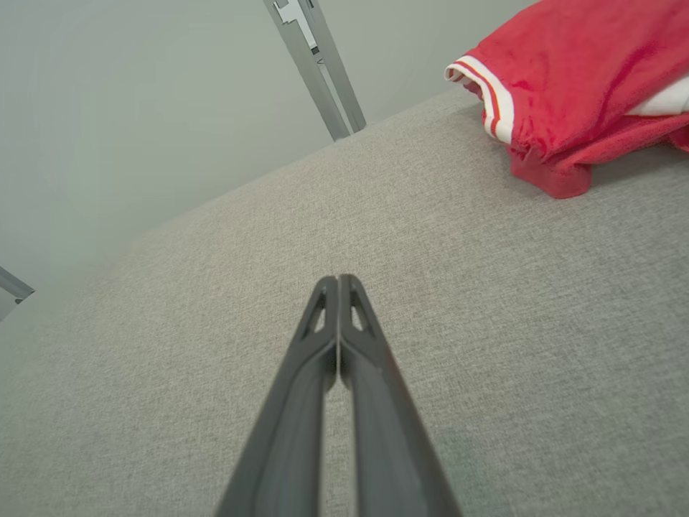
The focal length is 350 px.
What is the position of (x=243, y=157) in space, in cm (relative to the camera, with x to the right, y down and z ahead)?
(-21.6, -21.7, 74.9)

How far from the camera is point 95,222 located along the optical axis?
833 millimetres

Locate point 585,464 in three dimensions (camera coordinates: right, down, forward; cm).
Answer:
(9.1, 7.8, 13.6)

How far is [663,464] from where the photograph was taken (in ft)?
0.417

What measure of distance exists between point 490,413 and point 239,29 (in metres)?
0.683

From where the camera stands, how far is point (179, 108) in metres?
0.673

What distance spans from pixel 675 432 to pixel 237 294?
254 millimetres

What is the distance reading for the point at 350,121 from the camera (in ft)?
2.375

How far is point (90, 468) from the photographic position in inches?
8.87

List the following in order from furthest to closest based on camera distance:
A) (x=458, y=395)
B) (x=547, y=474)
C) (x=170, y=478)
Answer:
(x=170, y=478) → (x=458, y=395) → (x=547, y=474)

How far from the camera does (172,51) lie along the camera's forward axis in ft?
1.993

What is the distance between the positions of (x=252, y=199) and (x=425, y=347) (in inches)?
11.04

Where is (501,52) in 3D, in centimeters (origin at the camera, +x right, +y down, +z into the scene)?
(12.0, -15.8, 27.2)

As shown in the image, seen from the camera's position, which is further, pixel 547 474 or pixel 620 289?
pixel 620 289

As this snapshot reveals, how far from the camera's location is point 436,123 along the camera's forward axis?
1.122ft

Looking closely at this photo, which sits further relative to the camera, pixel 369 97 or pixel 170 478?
pixel 369 97

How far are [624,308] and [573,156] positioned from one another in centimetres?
8.7

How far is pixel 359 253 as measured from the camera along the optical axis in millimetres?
252

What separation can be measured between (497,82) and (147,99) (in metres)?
0.658

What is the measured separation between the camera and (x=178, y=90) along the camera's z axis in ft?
2.138

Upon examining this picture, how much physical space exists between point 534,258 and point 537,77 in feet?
0.422

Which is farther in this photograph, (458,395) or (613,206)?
(613,206)

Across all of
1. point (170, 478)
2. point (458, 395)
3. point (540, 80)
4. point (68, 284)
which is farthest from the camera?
point (68, 284)
